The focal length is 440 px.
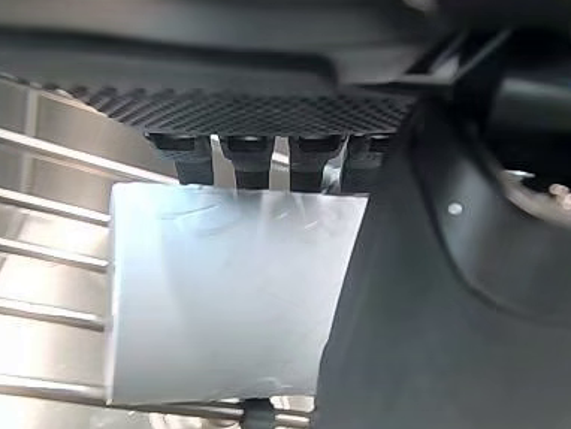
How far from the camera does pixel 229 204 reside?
0.436 feet

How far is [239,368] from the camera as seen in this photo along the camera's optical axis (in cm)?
13.7

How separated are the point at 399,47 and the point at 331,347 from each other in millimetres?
48

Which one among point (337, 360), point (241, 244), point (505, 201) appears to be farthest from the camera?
point (241, 244)

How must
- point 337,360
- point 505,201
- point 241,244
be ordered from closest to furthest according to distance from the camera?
point 505,201 < point 337,360 < point 241,244

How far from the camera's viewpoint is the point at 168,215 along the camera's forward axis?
0.14 meters

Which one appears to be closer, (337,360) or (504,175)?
(504,175)

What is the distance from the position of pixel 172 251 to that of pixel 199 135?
0.169 ft

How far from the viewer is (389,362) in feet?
0.20

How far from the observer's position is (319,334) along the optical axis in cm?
13.9

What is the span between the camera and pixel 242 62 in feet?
0.18

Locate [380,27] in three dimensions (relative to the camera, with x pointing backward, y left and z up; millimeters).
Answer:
(-51, -10, 20)

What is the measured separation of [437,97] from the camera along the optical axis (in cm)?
6.3

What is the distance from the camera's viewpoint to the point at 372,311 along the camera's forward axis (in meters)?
0.06

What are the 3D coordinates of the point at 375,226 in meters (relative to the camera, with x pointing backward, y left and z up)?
(-0.065, -0.013, -0.002)

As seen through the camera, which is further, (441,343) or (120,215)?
(120,215)

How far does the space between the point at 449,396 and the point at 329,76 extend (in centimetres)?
4.3

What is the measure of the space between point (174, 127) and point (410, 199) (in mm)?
51

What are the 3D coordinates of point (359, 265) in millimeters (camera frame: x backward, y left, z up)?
(-69, -12, -8)

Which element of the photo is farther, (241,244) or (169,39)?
(241,244)

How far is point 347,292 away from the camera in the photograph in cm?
7.3

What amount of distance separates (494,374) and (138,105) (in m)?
0.07

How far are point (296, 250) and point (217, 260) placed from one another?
24mm
